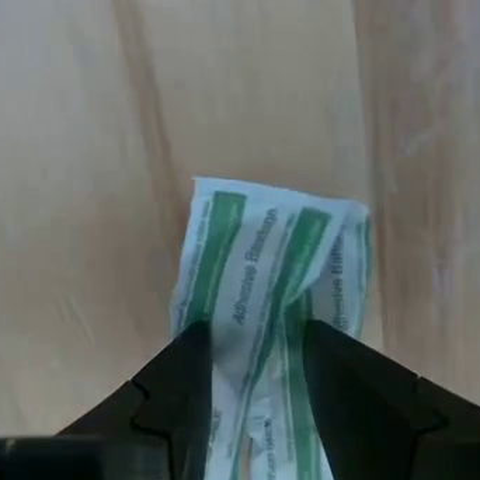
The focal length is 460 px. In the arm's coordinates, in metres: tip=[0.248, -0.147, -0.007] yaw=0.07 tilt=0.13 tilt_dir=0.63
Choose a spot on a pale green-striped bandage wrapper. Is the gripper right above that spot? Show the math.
Pale green-striped bandage wrapper: pixel (271, 260)
Where the gripper would land: (253, 336)
Offset right in the image ≈ 0.002 m
Offset up in the image ≈ 0.020 m
Image right, in the arm's axes = (cos(yaw), sin(yaw)) = (cos(0.07), sin(0.07)) = (0.998, 0.070)
Image up, in the arm's axes = (-sin(yaw), cos(yaw)) = (-0.070, 0.998)
Move = offset right × image right + offset up × image up = 0.002 × (0.998, 0.070) + 0.020 × (-0.070, 0.998) = (0.001, 0.020) m
New position = tip + move = (0.248, -0.147) + (0.001, 0.020) = (0.249, -0.127) m
Length of the move = √(0.001² + 0.020²) = 0.02002 m
Lined up (within 0.02 m)? 0.02002 ≥ 0.02, so no
